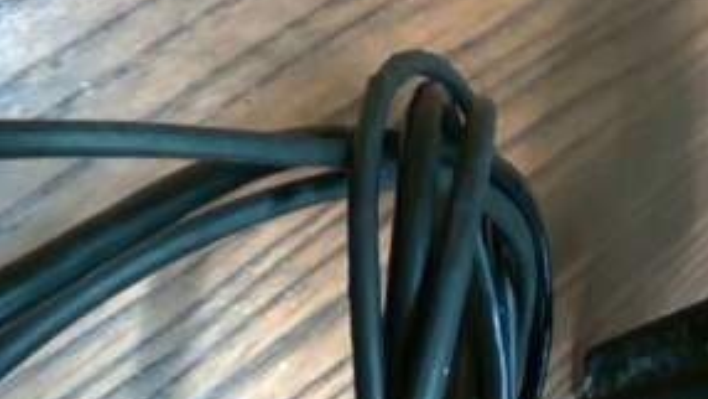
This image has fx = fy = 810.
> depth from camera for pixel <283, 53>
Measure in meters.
0.137 m
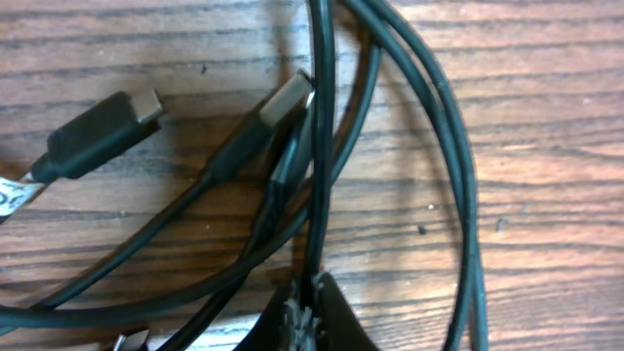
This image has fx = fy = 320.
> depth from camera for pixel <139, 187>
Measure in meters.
0.083 m
